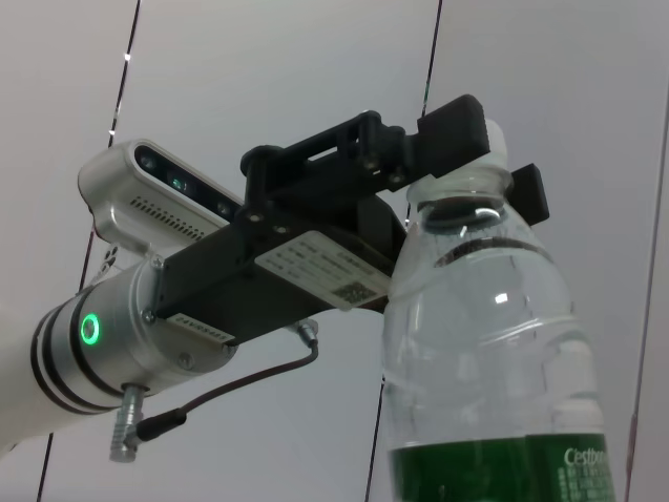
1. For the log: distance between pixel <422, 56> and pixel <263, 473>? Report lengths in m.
0.615 metres
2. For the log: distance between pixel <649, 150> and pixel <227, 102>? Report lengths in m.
0.490 metres
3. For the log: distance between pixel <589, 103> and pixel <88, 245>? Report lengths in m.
0.561 metres
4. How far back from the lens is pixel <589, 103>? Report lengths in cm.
63.5 centimetres
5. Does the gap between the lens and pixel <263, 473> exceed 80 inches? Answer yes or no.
No
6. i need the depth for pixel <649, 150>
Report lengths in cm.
55.8 centimetres
